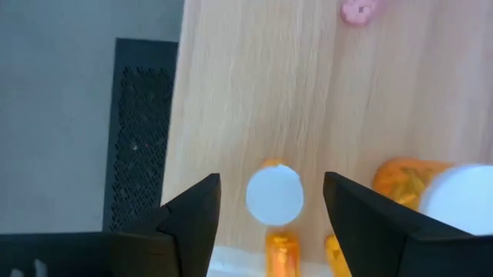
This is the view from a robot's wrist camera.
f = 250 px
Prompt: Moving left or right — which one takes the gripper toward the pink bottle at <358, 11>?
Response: right

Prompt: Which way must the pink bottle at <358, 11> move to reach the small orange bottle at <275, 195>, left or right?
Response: left

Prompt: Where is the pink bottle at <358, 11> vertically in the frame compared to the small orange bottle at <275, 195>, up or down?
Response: up

